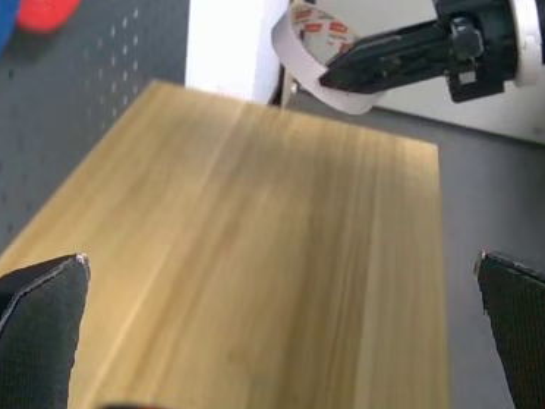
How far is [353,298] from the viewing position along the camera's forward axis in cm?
39.0

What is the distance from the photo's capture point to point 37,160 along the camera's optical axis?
1.212ft

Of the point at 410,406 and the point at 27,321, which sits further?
the point at 410,406

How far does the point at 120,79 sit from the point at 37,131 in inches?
5.40

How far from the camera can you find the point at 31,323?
76 millimetres

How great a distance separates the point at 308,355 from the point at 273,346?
0.071ft

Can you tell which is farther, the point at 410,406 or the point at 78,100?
the point at 78,100

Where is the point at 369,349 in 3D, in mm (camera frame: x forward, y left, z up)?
(356, -59, -90)

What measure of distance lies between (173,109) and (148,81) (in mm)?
42

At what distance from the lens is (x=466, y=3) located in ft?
1.076

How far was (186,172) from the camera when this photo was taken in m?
0.469

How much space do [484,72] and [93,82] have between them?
0.272 meters

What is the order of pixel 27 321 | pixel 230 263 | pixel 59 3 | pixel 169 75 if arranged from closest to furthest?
pixel 27 321 → pixel 59 3 → pixel 230 263 → pixel 169 75

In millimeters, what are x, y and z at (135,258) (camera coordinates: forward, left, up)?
(383, 93, -37)

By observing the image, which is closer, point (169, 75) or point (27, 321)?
point (27, 321)

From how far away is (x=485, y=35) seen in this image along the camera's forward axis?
33.0cm

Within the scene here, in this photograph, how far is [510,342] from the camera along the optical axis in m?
0.095

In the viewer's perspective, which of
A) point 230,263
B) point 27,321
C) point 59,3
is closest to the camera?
point 27,321

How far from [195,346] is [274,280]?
78 mm

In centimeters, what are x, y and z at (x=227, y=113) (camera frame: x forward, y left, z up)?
(55.3, 4.4, 8.6)

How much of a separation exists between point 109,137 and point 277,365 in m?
0.253

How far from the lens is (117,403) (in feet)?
0.939

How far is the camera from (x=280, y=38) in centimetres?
36.1
